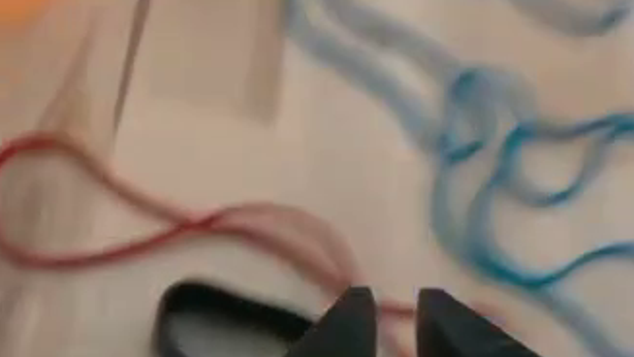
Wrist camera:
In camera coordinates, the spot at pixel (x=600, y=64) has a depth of 0.239 m.
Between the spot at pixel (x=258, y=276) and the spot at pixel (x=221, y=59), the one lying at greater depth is the spot at pixel (x=221, y=59).
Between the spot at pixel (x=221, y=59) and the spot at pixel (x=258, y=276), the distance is 0.071 m.
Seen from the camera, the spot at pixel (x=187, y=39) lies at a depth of 0.196 m.
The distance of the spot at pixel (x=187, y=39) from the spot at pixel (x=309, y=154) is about 0.052 m.
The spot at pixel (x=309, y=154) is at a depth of 0.187 m.
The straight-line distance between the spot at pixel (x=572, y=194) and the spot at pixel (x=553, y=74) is 0.051 m.
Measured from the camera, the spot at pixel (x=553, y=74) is 0.230 m away.
